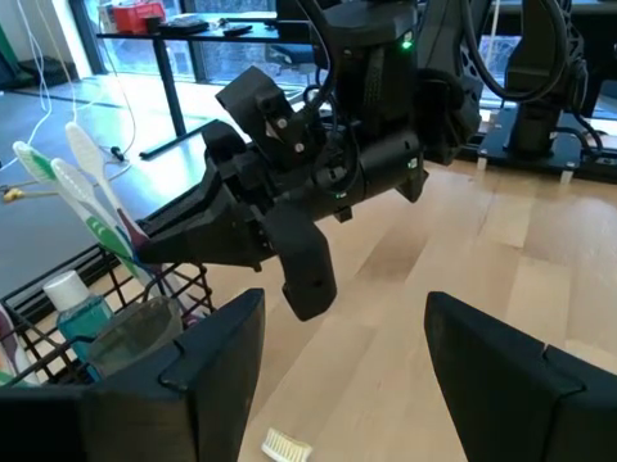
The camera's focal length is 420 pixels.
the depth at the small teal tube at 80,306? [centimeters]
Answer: 29.9 cm
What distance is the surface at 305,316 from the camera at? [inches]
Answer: 9.5 in
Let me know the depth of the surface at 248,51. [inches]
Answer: 146.8 in
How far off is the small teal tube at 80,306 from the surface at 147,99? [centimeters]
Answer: 417.3 cm
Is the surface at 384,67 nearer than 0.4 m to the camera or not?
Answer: Yep
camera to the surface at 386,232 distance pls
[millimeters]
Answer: 481 mm
